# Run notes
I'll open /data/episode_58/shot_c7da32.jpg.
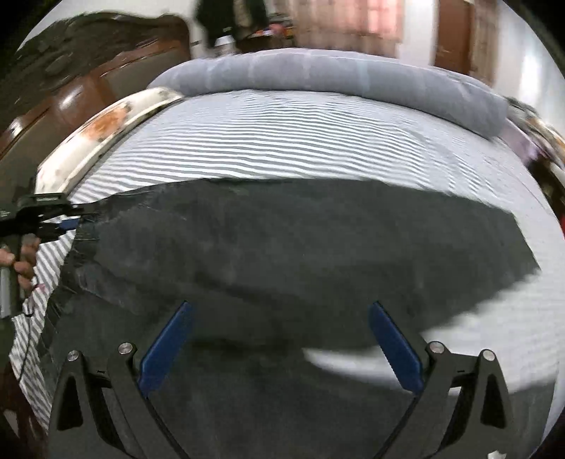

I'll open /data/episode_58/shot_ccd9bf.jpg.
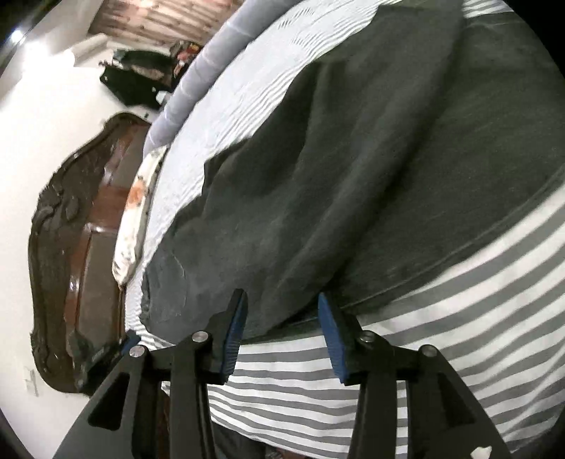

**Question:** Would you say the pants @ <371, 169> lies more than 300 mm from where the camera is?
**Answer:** no

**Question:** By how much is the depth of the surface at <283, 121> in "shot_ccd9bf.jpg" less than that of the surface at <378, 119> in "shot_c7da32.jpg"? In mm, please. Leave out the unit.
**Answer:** 272

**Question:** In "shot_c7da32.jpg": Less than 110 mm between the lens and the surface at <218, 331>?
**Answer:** no

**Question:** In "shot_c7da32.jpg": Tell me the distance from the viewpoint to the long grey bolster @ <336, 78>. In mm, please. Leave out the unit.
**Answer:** 554

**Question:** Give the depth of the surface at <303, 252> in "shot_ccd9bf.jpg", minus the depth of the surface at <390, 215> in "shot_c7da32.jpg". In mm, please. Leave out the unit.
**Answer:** -107

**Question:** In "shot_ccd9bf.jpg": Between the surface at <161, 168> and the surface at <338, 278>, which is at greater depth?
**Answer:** surface at <161, 168>

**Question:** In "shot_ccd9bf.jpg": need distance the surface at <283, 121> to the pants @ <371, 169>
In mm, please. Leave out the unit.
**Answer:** 98

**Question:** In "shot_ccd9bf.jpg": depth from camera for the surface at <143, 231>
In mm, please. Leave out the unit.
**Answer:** 745

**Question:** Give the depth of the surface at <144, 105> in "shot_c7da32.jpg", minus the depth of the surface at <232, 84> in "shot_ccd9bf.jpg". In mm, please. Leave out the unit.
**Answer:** 73

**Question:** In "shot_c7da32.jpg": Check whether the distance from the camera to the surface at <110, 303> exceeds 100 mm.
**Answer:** yes

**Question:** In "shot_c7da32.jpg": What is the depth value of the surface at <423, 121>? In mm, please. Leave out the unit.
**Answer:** 473

